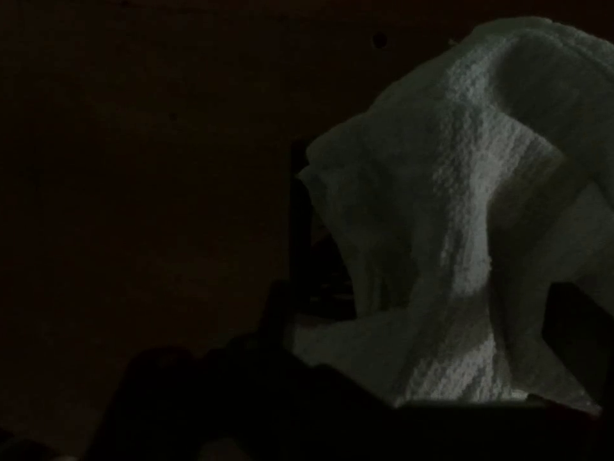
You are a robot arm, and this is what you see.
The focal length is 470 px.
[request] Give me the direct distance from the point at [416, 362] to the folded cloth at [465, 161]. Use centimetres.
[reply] 6.4 centimetres
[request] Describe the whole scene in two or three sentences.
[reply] A crumpled, textured whitish cloth fills much of the right side of a very dark view, partly covering a dark object. The surface around it is dark brown with a small dark round spot near the top. Black silhouetted shapes, probably parts of the gripper, run along the bottom and right edge.
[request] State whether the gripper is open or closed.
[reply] The gripper appears to be open, though the image is very dark.
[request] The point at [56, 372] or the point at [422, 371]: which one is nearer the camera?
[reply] The point at [422, 371]
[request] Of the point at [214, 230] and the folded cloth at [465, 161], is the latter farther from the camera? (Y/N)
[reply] N
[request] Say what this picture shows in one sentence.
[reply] The picture shows a dimly lit, rumpled pale cloth on a dark brown surface, with dark gripper parts in the foreground.
